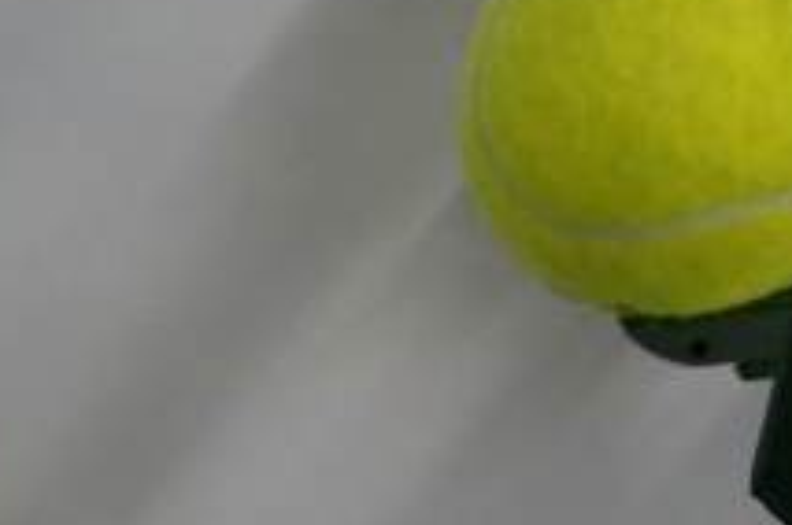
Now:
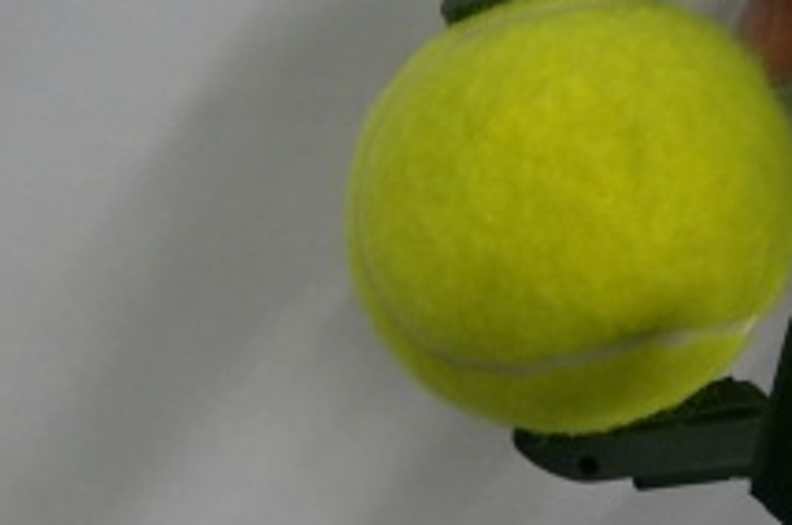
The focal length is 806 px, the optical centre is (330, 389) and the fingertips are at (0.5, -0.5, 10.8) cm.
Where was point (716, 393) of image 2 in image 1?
out of view
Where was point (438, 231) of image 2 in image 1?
[571, 90]
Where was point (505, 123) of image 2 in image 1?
out of view
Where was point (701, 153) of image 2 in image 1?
out of view
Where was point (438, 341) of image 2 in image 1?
[562, 208]
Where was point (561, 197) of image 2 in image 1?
[700, 47]
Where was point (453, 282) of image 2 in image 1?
[583, 142]
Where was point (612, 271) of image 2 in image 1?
[748, 123]
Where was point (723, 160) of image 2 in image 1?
out of view
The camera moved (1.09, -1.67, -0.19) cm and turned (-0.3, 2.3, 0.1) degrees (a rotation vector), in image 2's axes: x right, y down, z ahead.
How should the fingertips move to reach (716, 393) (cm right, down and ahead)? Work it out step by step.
In image 1: out of view, so can't triangulate
Estimated depth ≈ 12.1 cm
Right of the camera = (x − centre x) × depth ÷ focal length = (716 − 330) × 12.1 ÷ 806 = 5.8 cm
Down from the camera = (y − centre y) × depth ÷ focal length = (393 − 389) × 12.1 ÷ 806 = 0.1 cm
Offset = (right, down, depth) − fingertips = (5.8, 0.1, 12.1) − (0.5, -0.5, 10.8) = (5.3, 0.6, 1.3) cm
Between the fingers? no
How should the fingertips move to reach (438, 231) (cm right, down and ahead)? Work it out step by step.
In image 1: (571, 90)
Lens distortion: small
With the camera's turn undone = (571, 90) rotated by (0.3, -2.3, -0.1) degrees = (536, 88)
Shift in y = 88 − 231 = -143 px
Pixels from centre = 88 − 389 = -301 px
Depth = (focal length × move down − pixels from centre × move ahead) ÷ shift = (806 × (-1.67) − (-301) × (-0.19)) ÷ (-143) = (-1346.02 − 57.19) ÷ (-143) = -1403.21 ÷ (-143) = 9.8 cm
Right of the camera = (x − centre x) × depth ÷ focal length = (438 − 330) × 9.8 ÷ 806 = 1.3 cm
Down from the camera = (y − centre y) × depth ÷ focal length = (231 − 389) × 9.8 ÷ 806 = -1.9 cm
Offset = (right, down, depth) − fingertips = (1.3, -1.9, 9.8) − (0.5, -0.5, 10.8) = (0.8, -1.4, -1.0) cm
Between the fingers? maybe
